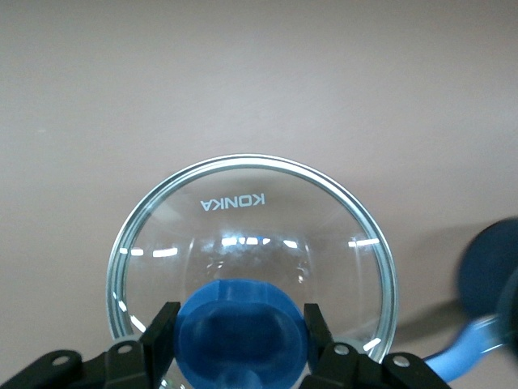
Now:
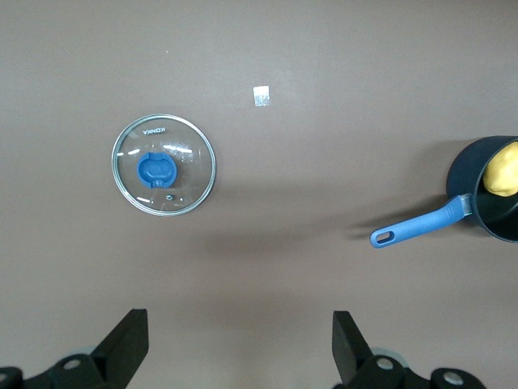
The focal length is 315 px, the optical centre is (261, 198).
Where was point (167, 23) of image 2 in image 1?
[40, 95]
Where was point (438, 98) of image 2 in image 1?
[430, 173]
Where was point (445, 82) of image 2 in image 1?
[438, 150]
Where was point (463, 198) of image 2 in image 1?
[481, 328]
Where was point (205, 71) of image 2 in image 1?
[97, 157]
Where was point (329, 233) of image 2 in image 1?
hidden
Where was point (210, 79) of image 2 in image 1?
[105, 166]
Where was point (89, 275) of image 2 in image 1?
out of view
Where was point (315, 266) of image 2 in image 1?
out of view
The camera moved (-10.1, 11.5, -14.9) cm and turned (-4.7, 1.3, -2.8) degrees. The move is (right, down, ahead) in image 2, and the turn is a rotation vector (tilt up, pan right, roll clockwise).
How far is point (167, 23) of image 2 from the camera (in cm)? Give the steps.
Match in image 1: (40, 95)
Lens distortion: small
Without the rotation = (40, 95) rotated by (4.7, -1.3, 2.8) degrees = (28, 52)
Parallax in x = 28 − 167 = -139 px
Pixels from centre = 28 − 261 = -233 px
Depth = (focal length × move right − pixels from centre × move ahead) / parallax = (315 × (-10.1) − (-233) × (-14.9)) / (-139) = (-3181.5 − 3471.7) / (-139) = -6653.2 / (-139) = 47.9 cm
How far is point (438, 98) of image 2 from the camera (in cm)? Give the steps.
Match in image 1: (430, 173)
Lens distortion: small
Without the rotation = (430, 173) rotated by (4.7, -1.3, 2.8) degrees = (424, 155)
Parallax in y = 155 − 98 = 57 px
Pixels from centre = 155 − 198 = -43 px
Depth = (focal length × move down − pixels from centre × move ahead) / parallax = (315 × 11.5 − (-43) × (-14.9)) / 57 = (3622.5 − 640.7) / 57 = 2981.8 / 57 = 52.3 cm
